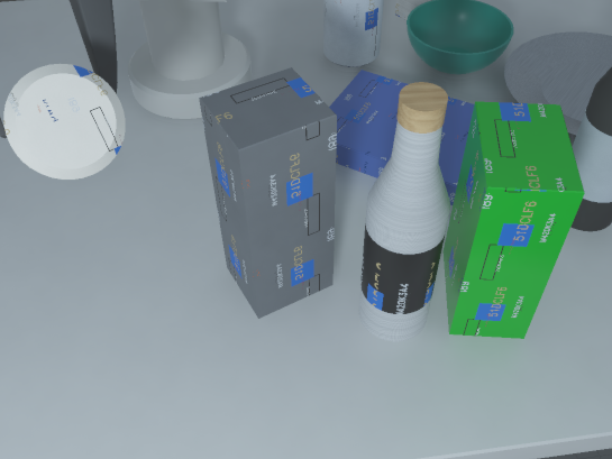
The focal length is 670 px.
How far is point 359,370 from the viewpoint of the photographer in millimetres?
546

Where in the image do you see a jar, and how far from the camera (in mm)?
(64,121), 374 mm

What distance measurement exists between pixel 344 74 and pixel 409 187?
0.413 m

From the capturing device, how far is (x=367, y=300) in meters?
0.543

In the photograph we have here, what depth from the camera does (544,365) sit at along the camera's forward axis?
546 millimetres

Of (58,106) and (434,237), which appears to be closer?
(58,106)

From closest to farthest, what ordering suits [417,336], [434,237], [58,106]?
[58,106], [434,237], [417,336]

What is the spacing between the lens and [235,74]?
2.520 ft

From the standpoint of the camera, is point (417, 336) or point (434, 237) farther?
point (417, 336)

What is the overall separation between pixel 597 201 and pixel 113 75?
1.442ft

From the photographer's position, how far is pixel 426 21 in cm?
85.0

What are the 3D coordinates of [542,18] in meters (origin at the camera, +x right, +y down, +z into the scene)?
(0.321, -0.286, 0.906)

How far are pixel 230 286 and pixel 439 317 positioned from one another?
0.188 metres

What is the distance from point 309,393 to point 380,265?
0.122m

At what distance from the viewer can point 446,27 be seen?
2.822 ft

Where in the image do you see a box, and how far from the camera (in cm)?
(274,186), 47.9 cm

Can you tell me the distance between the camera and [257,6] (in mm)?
938

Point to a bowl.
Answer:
(458, 34)

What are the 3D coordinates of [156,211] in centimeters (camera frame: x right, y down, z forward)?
(-15.0, -1.8, 67.2)

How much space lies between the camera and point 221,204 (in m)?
0.542
